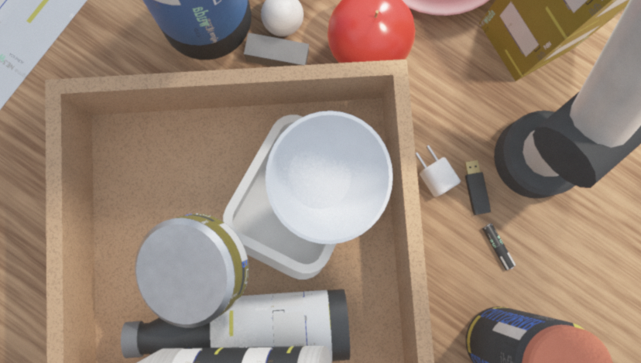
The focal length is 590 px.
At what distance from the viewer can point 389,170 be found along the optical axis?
491 mm

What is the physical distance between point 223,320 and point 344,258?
12.7 cm

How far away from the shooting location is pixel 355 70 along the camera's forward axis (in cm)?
49.6

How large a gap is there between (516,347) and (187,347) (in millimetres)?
251

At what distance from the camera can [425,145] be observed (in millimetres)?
565

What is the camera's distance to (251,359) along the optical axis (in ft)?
1.39

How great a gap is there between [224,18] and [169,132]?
0.12m

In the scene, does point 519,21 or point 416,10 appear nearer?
point 519,21

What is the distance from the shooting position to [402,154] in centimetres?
48.7

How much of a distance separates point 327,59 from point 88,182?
25.1cm

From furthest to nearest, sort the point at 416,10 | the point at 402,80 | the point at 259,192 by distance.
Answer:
1. the point at 416,10
2. the point at 259,192
3. the point at 402,80

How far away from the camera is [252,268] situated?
54.2 centimetres

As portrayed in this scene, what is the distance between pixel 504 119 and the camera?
57.1 cm

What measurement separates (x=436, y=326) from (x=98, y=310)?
1.006ft

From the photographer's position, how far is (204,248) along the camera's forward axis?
0.44 meters

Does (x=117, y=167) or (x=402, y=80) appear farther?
(x=117, y=167)

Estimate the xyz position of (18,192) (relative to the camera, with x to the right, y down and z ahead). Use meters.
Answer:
(-0.280, 0.010, 0.549)

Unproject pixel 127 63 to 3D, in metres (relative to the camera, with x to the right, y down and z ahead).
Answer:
(-0.185, -0.114, 0.568)

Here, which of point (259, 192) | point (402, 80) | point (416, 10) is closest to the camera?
point (402, 80)

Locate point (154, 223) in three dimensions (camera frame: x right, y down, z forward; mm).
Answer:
(-153, 39, 545)

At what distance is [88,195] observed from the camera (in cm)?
53.5

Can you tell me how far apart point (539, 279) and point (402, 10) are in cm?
27.6
